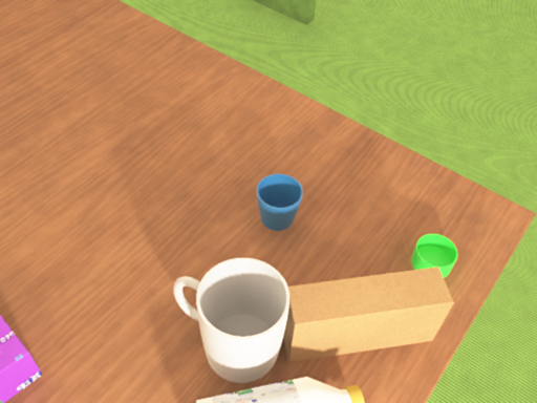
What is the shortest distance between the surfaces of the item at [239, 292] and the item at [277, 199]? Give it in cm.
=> about 12.5 cm
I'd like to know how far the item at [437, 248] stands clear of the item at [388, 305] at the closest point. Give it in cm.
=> about 4.6 cm
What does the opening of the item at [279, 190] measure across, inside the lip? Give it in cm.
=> about 5.8 cm
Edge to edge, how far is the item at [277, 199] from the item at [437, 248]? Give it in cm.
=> about 16.1 cm
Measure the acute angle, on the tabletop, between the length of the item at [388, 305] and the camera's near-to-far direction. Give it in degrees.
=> about 77 deg
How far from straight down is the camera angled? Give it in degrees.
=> about 40 deg
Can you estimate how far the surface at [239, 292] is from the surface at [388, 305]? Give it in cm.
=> about 16.9 cm
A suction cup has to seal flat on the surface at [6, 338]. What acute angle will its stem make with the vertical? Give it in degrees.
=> about 0 deg
